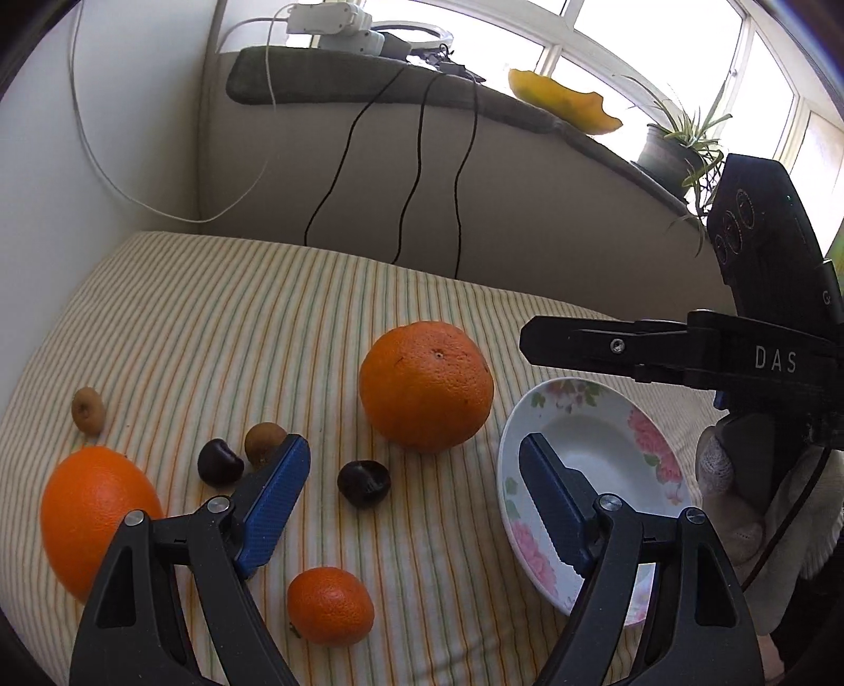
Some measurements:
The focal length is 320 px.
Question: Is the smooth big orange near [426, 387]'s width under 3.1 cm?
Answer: no

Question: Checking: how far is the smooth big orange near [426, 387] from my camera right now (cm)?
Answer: I'd say 14.8 cm.

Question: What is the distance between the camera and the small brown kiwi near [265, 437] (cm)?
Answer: Estimated at 13.9 cm.

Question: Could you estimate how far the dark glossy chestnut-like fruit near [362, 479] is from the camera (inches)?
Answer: Roughly 5.6 in from the viewpoint.

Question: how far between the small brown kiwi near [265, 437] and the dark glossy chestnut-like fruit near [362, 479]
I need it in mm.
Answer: Estimated: 51 mm.

